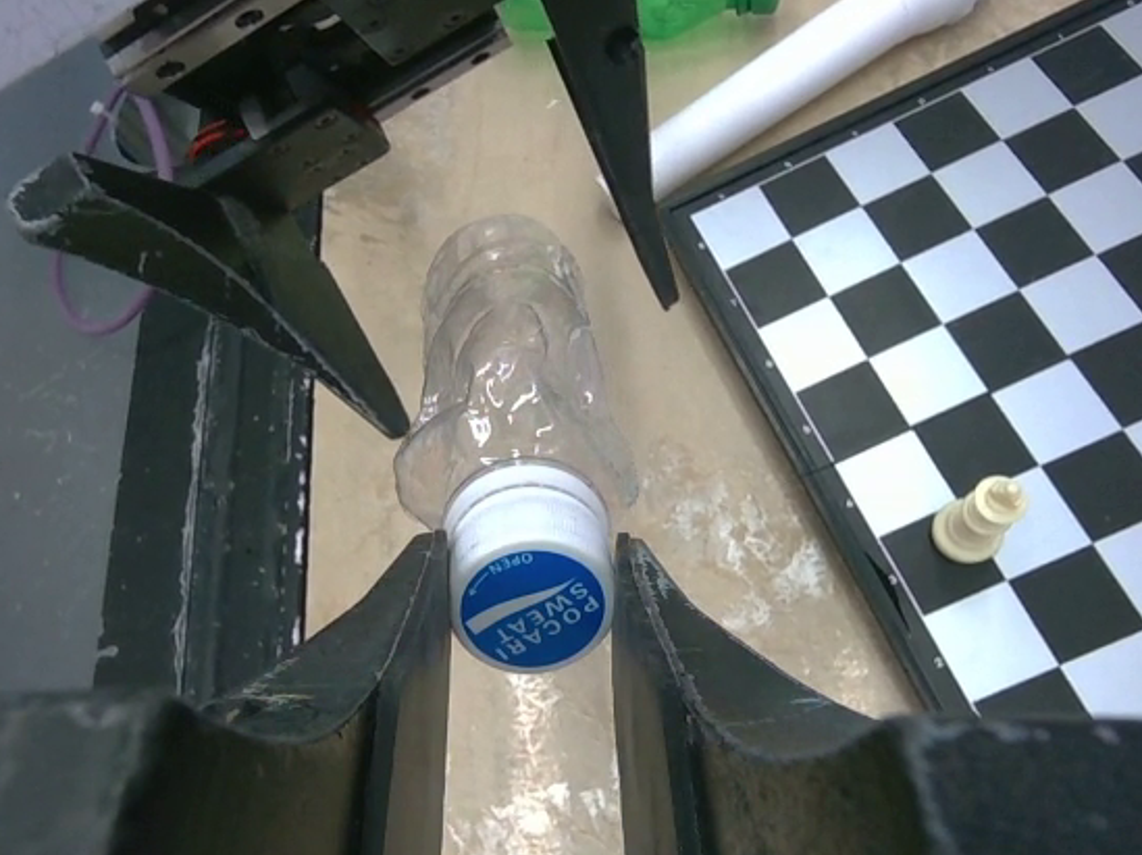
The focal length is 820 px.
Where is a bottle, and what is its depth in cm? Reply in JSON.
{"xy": [514, 464], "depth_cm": 15.6}
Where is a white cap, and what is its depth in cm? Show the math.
Pixel: (529, 523)
Edges: (522, 462), (539, 671)
Size in pixels = √((539 - 522)² + (671 - 462)²) = 210 px
Actual size ≈ 3.8 cm
Depth = focal length · actual size / size in pixels = 820 · 3.8 / 210 = 14.8 cm
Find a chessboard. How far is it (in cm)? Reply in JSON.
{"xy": [945, 279], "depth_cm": 36.3}
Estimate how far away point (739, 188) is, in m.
0.40
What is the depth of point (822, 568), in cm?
35.6
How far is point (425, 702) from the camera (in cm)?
7.6
